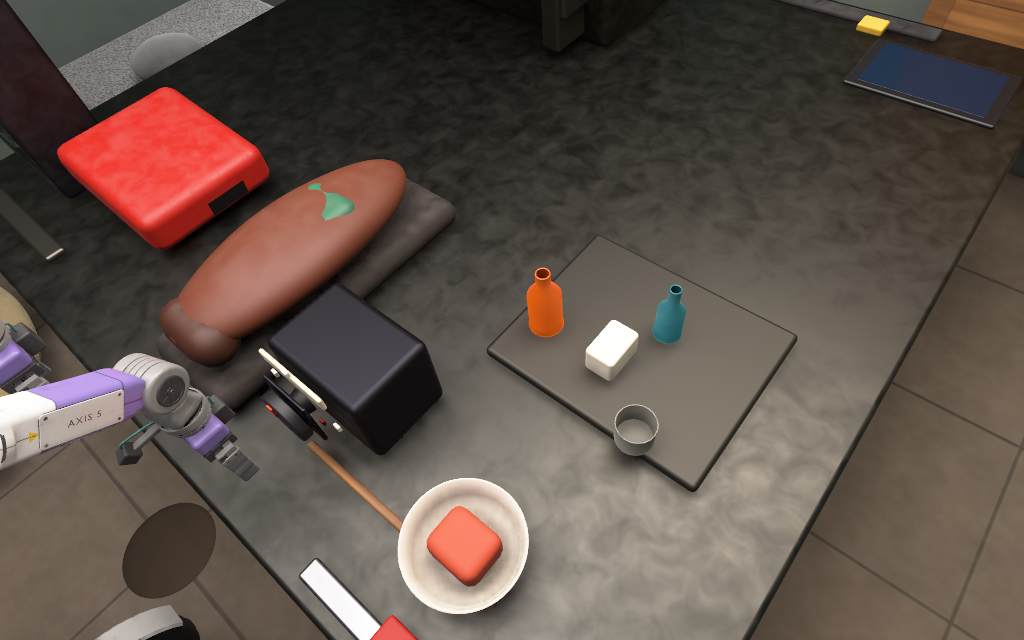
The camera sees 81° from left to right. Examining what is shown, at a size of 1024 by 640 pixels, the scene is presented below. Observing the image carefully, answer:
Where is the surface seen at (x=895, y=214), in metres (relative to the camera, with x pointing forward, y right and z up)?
(1.307, 0.833, 0.229)

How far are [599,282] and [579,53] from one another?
2.928 feet

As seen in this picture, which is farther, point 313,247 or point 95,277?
point 95,277

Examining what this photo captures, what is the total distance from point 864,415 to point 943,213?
1.853 feet

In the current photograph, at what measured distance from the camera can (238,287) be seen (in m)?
1.11

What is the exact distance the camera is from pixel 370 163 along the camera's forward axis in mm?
1320

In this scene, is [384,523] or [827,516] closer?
[384,523]

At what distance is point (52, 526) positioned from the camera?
6.198ft

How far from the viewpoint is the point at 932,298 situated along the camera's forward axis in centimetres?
117.4

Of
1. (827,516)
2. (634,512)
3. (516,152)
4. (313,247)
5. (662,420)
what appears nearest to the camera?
(634,512)

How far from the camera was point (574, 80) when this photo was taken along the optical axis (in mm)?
1701

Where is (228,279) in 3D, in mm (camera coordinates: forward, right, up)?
(1114, -525, 75)

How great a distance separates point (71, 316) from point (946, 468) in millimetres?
2326

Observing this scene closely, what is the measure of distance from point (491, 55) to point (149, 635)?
176.3 centimetres

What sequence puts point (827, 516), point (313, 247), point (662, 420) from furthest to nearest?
point (827, 516) → point (313, 247) → point (662, 420)

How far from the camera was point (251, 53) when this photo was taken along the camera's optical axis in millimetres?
1945

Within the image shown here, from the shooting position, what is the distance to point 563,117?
1607 millimetres

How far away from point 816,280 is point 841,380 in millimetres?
233

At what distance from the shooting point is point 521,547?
0.93 metres

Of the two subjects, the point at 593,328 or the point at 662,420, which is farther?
the point at 593,328

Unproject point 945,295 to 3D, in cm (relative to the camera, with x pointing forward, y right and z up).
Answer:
(209.4, 150.8, 8.5)

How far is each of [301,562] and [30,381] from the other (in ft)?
1.54

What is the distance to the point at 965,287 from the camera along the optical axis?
2106 millimetres
